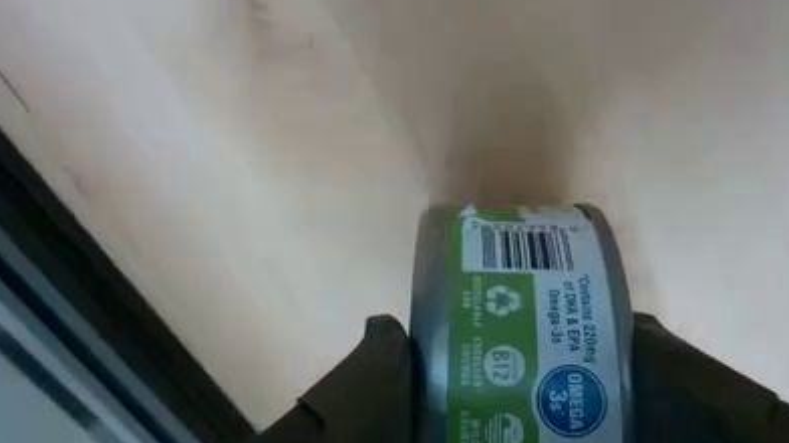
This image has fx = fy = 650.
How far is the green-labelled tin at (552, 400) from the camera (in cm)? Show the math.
Physical span ≈ 2.8 cm
Edge pixels: (423, 400), (628, 400)
Span in pixels = 628 − 423 = 205 px
Depth = focal length × physical span / span in pixels = 650 × 2.8 / 205 = 8.9 cm
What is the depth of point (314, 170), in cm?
16.3
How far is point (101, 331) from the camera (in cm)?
18.8
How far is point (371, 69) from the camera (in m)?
0.147
